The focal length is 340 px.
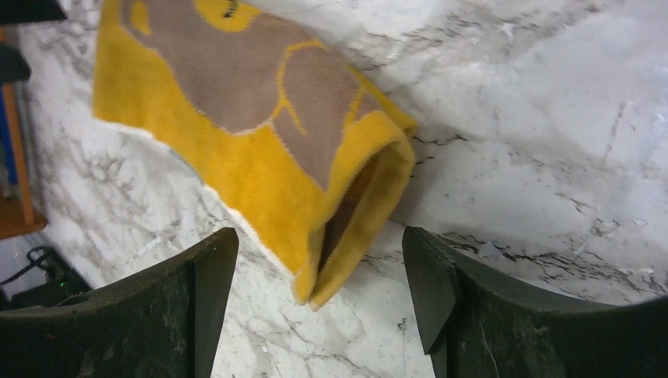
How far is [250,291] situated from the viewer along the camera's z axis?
0.261 meters

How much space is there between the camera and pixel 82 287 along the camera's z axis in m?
0.492

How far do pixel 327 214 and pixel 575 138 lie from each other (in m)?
0.100

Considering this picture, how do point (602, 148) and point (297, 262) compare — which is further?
point (297, 262)

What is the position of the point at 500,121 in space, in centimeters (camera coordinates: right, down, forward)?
(6.7, -2.8, 13.9)

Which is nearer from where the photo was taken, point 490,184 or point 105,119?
point 490,184

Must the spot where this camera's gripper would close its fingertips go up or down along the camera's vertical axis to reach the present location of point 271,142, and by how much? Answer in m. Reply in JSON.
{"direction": "up", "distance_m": 0.045}

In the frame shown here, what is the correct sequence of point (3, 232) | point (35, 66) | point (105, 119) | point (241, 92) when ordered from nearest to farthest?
1. point (241, 92)
2. point (105, 119)
3. point (35, 66)
4. point (3, 232)

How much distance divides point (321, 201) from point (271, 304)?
121 millimetres

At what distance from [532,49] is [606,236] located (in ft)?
0.248

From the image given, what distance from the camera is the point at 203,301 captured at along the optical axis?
108mm

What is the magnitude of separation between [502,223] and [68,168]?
498 mm

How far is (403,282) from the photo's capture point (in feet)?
0.593

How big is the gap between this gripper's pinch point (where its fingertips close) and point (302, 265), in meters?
0.040

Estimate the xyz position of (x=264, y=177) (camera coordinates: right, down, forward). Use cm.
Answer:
(-4.2, -0.8, 19.8)

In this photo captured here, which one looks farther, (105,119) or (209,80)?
(105,119)

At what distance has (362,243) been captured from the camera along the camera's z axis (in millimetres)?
163

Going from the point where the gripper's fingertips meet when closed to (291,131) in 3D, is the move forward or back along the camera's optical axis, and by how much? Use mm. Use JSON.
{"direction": "forward", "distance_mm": 20}

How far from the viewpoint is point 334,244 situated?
16.8 centimetres

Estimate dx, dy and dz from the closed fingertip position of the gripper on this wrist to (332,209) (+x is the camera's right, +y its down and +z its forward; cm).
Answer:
(0.5, -1.0, -0.4)

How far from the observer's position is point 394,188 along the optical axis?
14.8 centimetres

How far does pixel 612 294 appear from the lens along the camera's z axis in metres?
0.129

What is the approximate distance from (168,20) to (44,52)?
308 mm

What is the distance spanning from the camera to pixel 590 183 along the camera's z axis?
0.412 feet

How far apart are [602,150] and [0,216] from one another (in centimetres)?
72.2

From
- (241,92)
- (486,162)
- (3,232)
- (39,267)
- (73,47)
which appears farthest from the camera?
(39,267)

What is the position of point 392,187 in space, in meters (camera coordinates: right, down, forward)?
(0.024, -0.002, 0.148)
